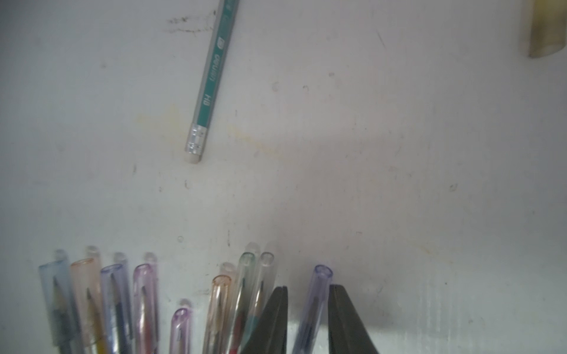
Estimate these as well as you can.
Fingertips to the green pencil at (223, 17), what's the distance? 5.6 inches
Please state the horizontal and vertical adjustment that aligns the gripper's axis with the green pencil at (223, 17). left by 1.6 inches and up by 4.6 inches
